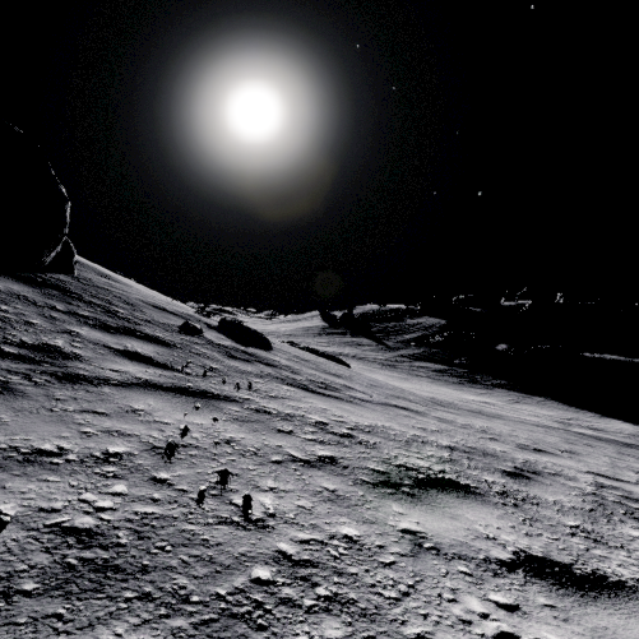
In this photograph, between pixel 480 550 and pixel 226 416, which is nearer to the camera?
pixel 480 550

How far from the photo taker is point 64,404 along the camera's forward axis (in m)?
2.62

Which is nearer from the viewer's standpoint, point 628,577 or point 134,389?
point 628,577

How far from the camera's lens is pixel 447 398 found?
16688 mm

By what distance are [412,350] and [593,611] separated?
1598 inches

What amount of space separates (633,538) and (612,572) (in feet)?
2.98

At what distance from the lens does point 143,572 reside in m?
1.30

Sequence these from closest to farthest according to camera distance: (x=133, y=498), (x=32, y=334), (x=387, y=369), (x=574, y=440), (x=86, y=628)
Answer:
(x=86, y=628), (x=133, y=498), (x=32, y=334), (x=574, y=440), (x=387, y=369)

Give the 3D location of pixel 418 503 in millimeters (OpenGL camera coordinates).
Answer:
(602, -1111, -2379)

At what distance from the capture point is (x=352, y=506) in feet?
6.87

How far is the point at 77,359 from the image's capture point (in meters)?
3.83

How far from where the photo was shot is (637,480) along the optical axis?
5418mm

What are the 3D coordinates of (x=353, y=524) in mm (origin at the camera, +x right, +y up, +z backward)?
(169, -985, -1906)

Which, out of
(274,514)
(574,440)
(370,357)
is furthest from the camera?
(370,357)

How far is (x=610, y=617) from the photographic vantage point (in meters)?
1.57

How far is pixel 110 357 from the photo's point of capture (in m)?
4.17

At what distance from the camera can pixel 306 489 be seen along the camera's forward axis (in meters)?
2.19

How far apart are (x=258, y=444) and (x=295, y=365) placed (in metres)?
5.15

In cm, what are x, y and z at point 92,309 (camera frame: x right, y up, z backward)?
(-317, 12, -598)

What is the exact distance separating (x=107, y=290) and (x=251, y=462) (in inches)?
276

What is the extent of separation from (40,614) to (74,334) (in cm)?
393

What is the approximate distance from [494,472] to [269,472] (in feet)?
7.83

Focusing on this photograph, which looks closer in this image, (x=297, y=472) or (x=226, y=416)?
(x=297, y=472)
